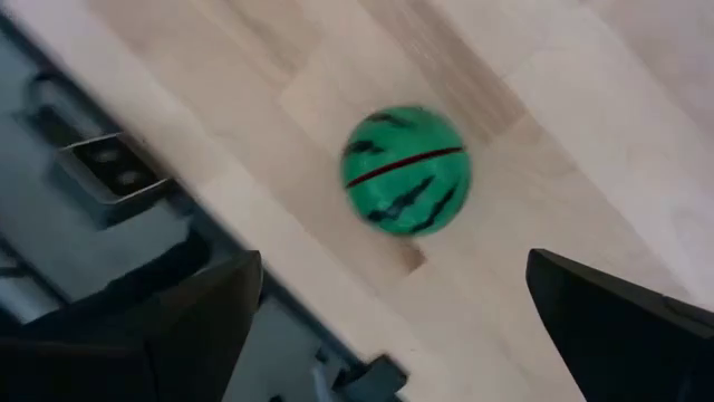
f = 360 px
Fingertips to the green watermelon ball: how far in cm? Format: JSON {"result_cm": 4.7}
